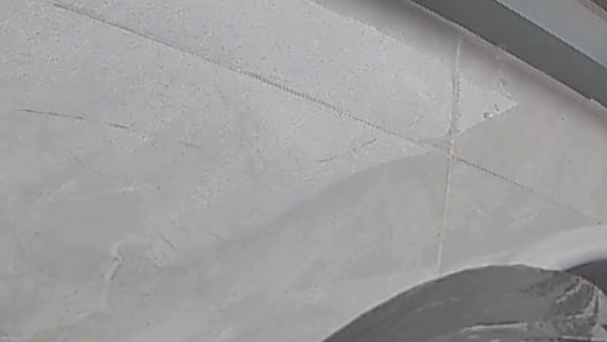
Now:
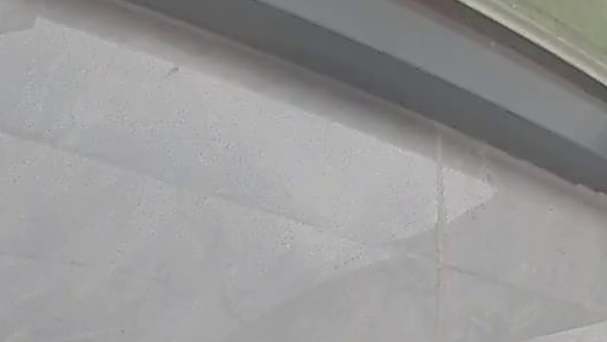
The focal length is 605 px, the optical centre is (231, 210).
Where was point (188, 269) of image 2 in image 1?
[219, 138]
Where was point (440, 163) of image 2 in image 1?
[459, 64]
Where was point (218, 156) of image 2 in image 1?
[252, 40]
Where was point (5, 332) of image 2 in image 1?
[54, 183]
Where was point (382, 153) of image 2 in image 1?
[404, 49]
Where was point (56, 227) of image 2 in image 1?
[103, 93]
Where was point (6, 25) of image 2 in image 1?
out of view
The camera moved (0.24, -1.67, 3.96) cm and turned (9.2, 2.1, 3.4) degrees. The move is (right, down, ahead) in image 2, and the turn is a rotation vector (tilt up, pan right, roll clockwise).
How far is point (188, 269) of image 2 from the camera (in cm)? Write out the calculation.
In image 1: (219, 138)
Lens distortion: small
Corrected for the turn = (219, 138) rotated by (-9.2, -2.1, -3.4) degrees = (196, 237)
Shift in y = 237 − 269 = -32 px
Pixels from centre = 237 − 210 = 27 px
Depth = (focal length × move down − pixels from centre × move ahead) ÷ shift = (605 × (-1.67) − 27 × 3.96) ÷ (-32) = (-1010.35 − 106.92) ÷ (-32) = -1117.27 ÷ (-32) = 34.9 cm
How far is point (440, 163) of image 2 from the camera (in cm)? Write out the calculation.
In image 1: (459, 64)
Lens distortion: too large to triangulate
Depth ≈ 46.1 cm
